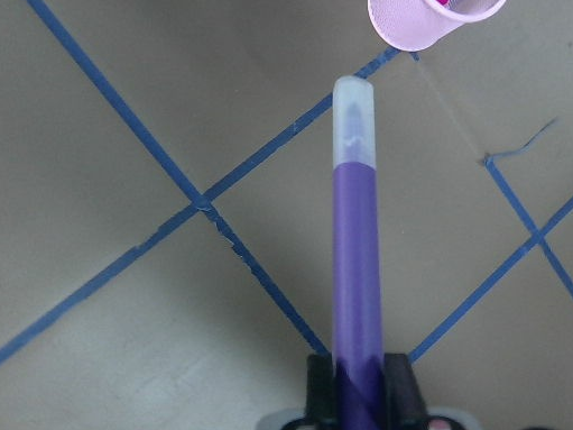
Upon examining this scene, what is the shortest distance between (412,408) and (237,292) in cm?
34.3

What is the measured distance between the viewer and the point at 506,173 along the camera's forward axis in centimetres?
50.9

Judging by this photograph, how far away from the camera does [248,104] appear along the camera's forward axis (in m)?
0.452

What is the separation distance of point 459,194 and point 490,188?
36mm

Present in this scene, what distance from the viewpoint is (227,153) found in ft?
1.477

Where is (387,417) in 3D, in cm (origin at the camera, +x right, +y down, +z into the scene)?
(2.3, 4.6, 11.9)

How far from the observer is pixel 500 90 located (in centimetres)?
50.4

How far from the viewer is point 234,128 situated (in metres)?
0.451

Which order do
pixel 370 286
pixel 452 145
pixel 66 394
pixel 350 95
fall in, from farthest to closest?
pixel 452 145, pixel 66 394, pixel 350 95, pixel 370 286

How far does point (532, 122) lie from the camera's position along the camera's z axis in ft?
1.685

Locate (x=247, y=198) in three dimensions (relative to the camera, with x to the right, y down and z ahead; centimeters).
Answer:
(-3.4, -1.5, 45.6)

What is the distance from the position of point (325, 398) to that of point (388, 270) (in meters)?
0.367

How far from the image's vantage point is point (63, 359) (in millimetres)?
430

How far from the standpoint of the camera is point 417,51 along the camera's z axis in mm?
483

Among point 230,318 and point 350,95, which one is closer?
point 350,95

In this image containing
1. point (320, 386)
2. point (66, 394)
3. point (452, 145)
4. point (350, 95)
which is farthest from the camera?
point (452, 145)

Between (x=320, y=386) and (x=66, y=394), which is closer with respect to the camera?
(x=320, y=386)

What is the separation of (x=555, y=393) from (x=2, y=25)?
2.014 ft

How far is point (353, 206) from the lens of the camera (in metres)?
0.170

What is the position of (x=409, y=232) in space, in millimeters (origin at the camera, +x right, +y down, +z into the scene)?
(117, 17, 490)

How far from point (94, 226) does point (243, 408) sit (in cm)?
20.1

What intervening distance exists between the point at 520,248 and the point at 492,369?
125 mm

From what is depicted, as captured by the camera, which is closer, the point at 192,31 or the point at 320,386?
the point at 320,386
